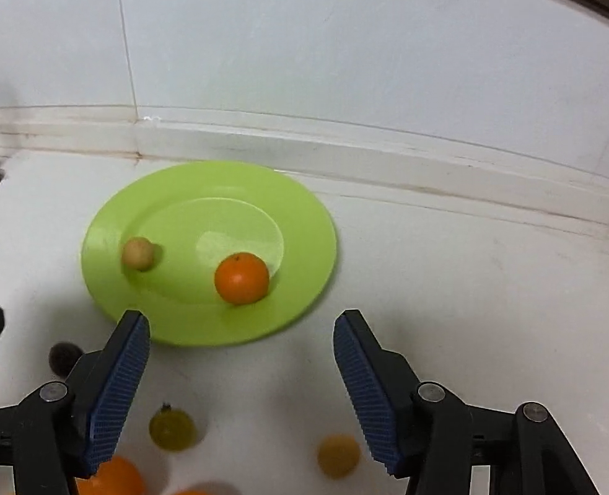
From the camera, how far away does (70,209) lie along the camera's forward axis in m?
0.345

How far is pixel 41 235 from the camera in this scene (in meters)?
0.314

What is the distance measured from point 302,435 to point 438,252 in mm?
214

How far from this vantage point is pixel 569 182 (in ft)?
1.281

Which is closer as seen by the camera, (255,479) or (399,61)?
(255,479)

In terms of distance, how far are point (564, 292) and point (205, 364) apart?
34.9 centimetres

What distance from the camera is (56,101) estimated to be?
1.268 feet

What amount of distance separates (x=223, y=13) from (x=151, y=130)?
0.161 m

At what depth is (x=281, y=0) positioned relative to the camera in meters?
0.299

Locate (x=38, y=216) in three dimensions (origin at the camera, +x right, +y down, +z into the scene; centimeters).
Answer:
(-27.9, -2.8, 33.2)

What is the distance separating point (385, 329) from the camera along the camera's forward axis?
28.7 centimetres

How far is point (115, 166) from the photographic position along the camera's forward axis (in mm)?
404

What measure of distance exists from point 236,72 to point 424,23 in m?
0.195

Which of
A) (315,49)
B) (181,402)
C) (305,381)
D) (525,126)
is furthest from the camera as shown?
(525,126)

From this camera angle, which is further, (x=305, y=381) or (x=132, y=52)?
(x=132, y=52)

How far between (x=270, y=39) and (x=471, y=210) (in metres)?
0.281

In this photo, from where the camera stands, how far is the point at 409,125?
0.380 meters

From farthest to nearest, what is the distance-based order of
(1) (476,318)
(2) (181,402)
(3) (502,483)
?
(1) (476,318), (2) (181,402), (3) (502,483)

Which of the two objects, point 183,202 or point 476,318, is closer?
point 476,318

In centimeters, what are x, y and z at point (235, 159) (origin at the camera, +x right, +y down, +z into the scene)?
(-7.7, -9.8, 41.4)

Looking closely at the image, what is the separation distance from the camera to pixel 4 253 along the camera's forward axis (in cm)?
29.1

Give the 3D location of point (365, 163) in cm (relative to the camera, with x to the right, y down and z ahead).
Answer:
(6.7, -8.9, 40.2)

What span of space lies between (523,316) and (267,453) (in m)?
0.246
